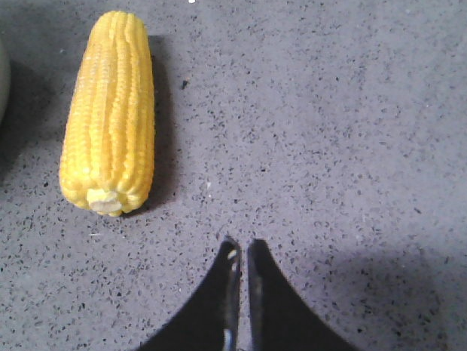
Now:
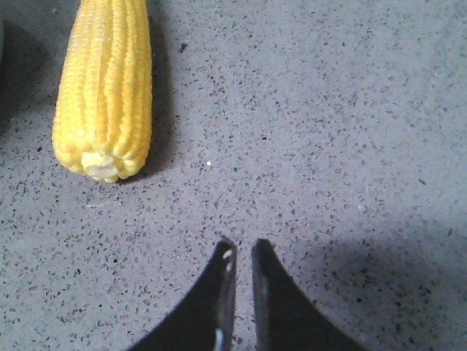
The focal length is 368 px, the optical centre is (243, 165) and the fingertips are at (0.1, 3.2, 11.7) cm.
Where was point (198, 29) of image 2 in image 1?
[198, 66]
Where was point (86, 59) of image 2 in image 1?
[92, 99]
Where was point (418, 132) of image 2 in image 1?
[411, 162]
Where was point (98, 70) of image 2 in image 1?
[103, 110]
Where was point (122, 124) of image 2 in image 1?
[126, 160]
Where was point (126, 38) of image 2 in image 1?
[130, 78]
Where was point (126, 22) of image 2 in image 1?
[130, 63]
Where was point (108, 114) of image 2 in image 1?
[113, 152]
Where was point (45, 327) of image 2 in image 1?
out of view
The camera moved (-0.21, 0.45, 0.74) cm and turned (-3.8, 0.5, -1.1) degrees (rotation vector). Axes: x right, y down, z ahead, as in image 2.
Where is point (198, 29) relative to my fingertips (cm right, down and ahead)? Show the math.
Match in image 1: (198, 66)
Lens distortion: small
Corrected for the turn = (198, 66) rotated by (3.8, -0.5, 1.1) degrees = (196, 38)
Disparity in y = 38 − 29 = 9 px, too small to triangulate
Estimated depth ≈ 27.5 cm
Right of the camera = (x − centre x) × depth / focal length = (198 − 243) × 27.5 / 368 = -3.4 cm
Down from the camera = (y − centre y) × depth / focal length = (29 − 165) × 27.5 / 368 = -10.2 cm
From the fingertips = (right, down, depth) − fingertips = (-3.4, -10.2, 27.5) − (0.1, 3.2, 11.7) = (-3.5, -13.4, 15.8) cm
Between the fingers? no
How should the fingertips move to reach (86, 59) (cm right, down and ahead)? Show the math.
Match in image 1: (92, 99)
Lens distortion: small
Corrected for the turn = (92, 99) rotated by (3.8, -0.5, 1.1) degrees = (88, 70)
Disparity in y = 70 − 59 = 11 px
Pixels from centre = 70 − 165 = -95 px
Depth = (focal length × move down − pixels from centre × move ahead) / disparity = (368 × 0.45 − (-95) × 0.74) / 11 = (165.6 − (-70.3)) / 11 = 235.9 / 11 = 21.4 cm
Right of the camera ≈ -9.0 cm
Down from the camera ≈ -6.1 cm
From the fingertips = (right, down, depth) − fingertips = (-9.0, -6.1, 21.4) − (0.1, 3.2, 11.7) = (-9.1, -9.3, 9.7) cm
Between the fingers? no
